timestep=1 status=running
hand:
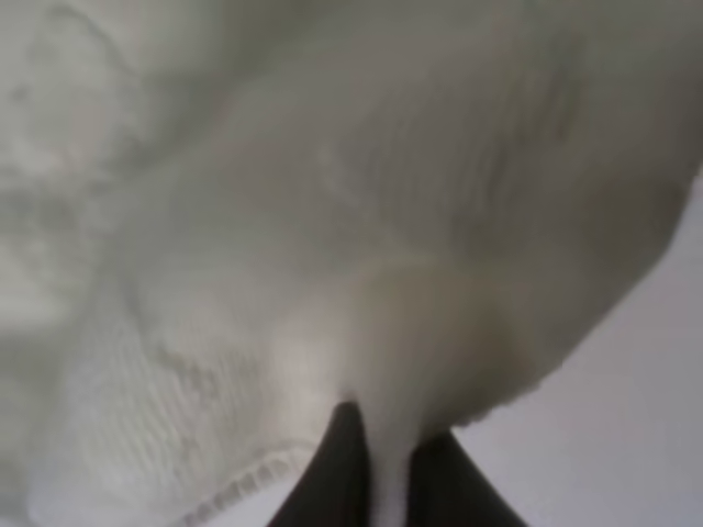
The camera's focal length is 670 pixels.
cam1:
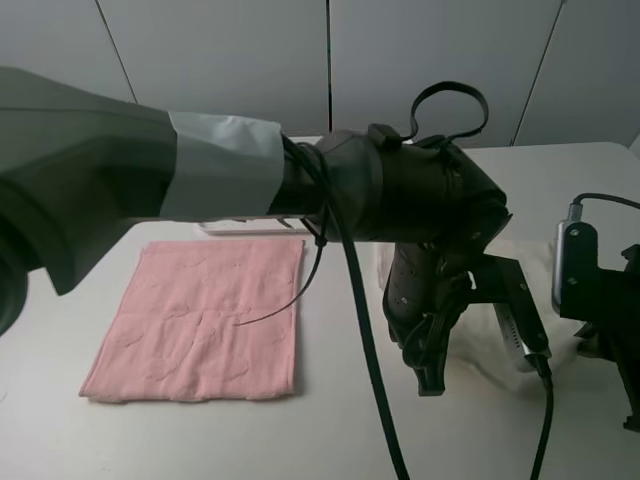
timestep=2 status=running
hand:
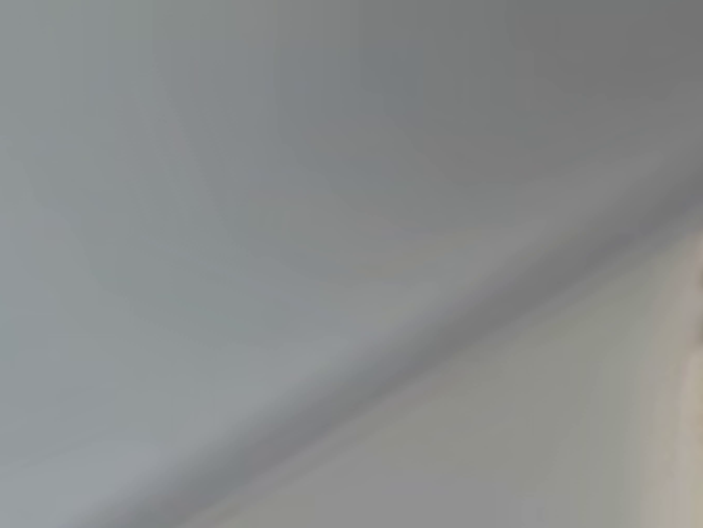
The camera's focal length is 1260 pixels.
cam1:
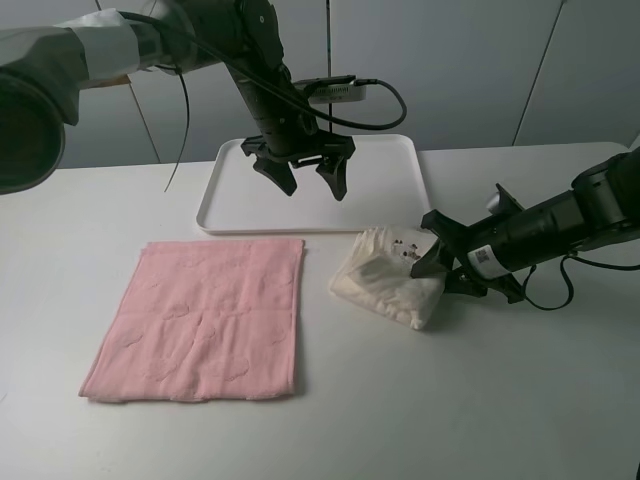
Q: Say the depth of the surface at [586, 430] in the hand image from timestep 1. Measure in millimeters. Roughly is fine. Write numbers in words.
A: One hundred fifty-six millimetres
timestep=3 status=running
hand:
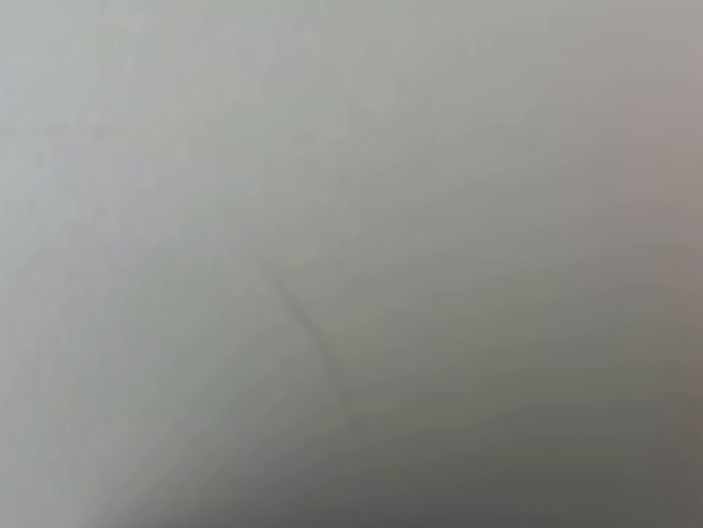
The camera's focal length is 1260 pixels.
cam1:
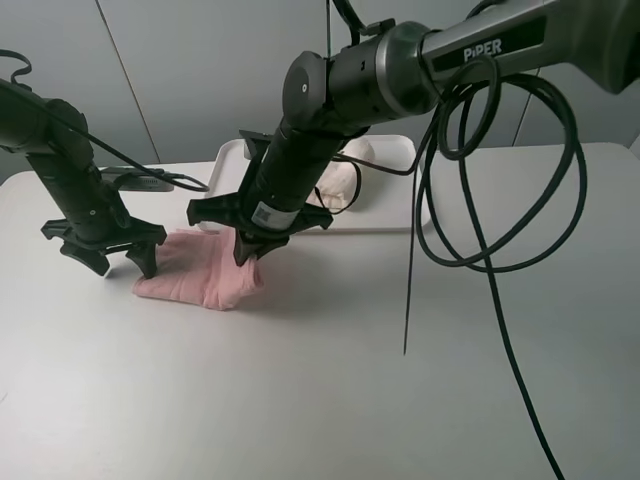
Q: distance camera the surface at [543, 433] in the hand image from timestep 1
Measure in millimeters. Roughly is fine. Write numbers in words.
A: One hundred fifty-eight millimetres
